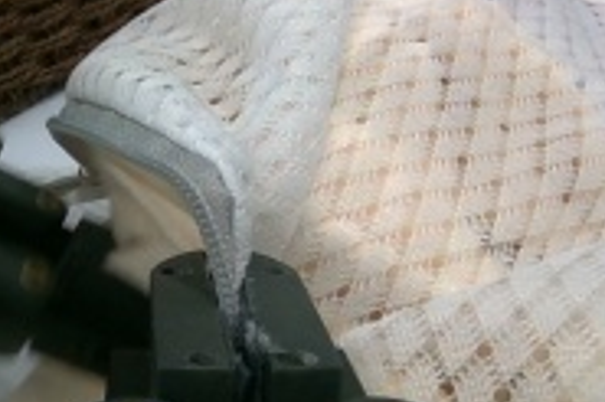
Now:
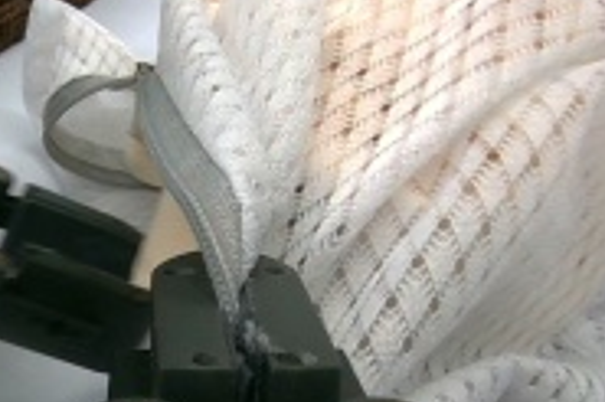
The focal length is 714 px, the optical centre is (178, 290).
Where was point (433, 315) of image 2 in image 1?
out of view
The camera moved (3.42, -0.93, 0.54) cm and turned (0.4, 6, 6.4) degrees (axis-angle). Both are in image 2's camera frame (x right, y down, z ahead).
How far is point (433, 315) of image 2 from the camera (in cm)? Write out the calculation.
Same point in image 1: out of view, so can't triangulate
Estimated depth ≈ 11.9 cm
